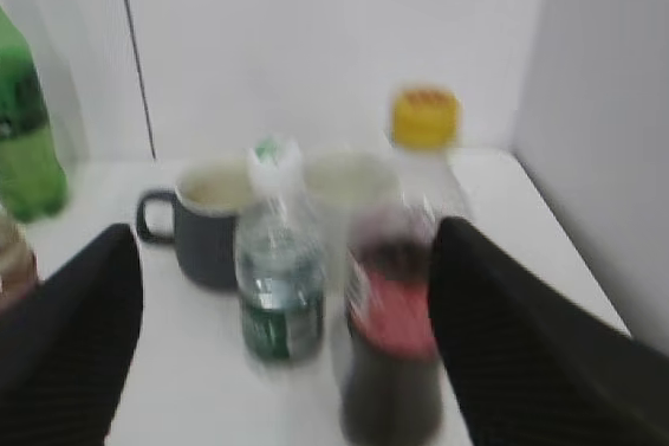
<question>Would lining up on the cup handle mean heading right?</question>
<answer>No.</answer>
<question>Tell me the sideways distance I'd have to cover to line up with the black cup. Answer in centimeters. Tell me briefly.</question>
<answer>Best guess: 5.9 cm left.</answer>
<question>How much more forward travel do the fingers need to be level with the black cup? Answer in centimeters. Tell me briefly.</question>
<answer>27.4 cm more.</answer>
